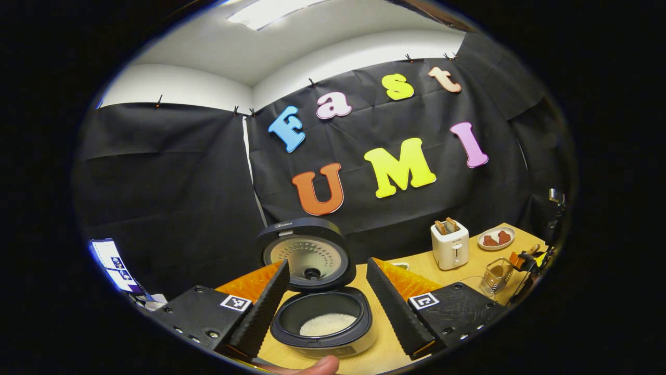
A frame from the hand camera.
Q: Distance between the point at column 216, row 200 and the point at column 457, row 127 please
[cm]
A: They're about 144cm apart.
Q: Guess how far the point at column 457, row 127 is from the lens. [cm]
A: Approximately 65cm.
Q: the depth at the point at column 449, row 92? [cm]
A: 64cm from the camera.
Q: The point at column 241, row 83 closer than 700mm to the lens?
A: no
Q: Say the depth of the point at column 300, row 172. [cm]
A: The depth is 99cm.
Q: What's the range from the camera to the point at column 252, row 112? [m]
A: I'd say 1.13m.
